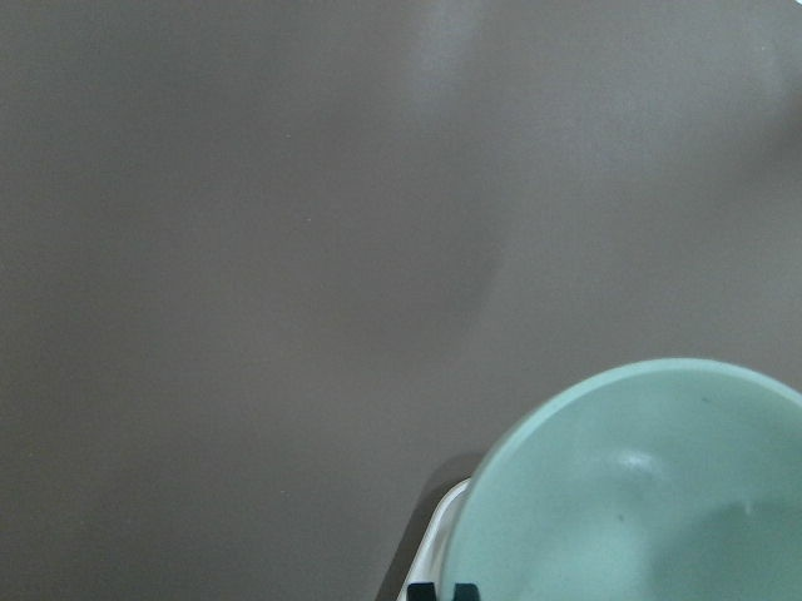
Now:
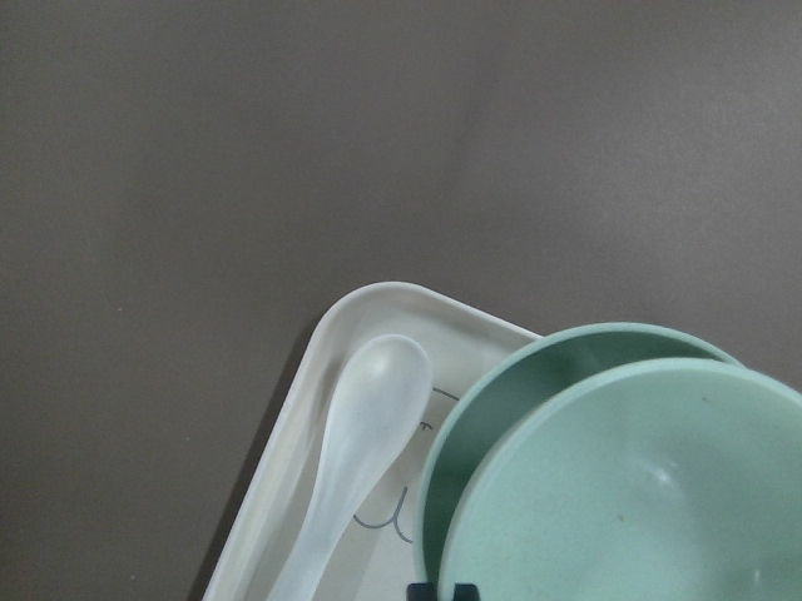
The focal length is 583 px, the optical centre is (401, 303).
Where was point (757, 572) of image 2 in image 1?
out of view
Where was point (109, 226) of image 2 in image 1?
[276, 426]
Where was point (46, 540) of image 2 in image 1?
out of view
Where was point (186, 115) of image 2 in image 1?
[338, 339]
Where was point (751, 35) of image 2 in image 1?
[727, 286]
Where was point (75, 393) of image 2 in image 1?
[246, 561]
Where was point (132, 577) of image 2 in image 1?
out of view
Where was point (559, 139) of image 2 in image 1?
[601, 360]
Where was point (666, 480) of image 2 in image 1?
out of view
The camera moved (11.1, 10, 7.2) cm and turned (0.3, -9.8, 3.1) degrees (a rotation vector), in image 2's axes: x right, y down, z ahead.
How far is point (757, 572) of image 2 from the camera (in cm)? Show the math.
Same point in image 1: out of view, so can't triangulate
Estimated depth ≈ 18.6 cm
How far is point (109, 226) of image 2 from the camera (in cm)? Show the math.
Same point in image 1: (276, 426)
Lens distortion: small
Without the rotation = (276, 426) rotated by (-0.3, 9.8, -3.1) degrees = (384, 430)
Disparity in x = 384 − 109 = 275 px
Pixels from centre = 384 − 401 = -17 px
Depth = (focal length × move right − pixels from centre × move ahead) ÷ disparity = (583 × 11.1 − (-17) × 7.2) ÷ 275 = (6471.3 − (-122.4)) ÷ 275 = 6593.7 ÷ 275 = 24.0 cm
